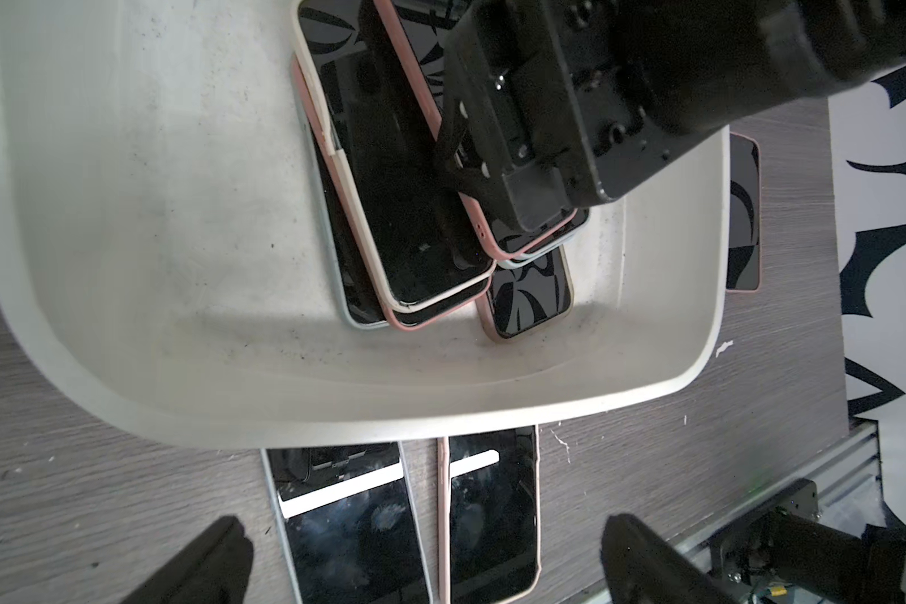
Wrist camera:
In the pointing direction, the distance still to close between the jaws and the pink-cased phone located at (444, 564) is 0.09 m.
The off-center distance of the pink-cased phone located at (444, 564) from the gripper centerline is 0.02 m to the right.
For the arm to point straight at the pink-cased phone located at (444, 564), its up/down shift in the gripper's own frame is 0.15 m down.
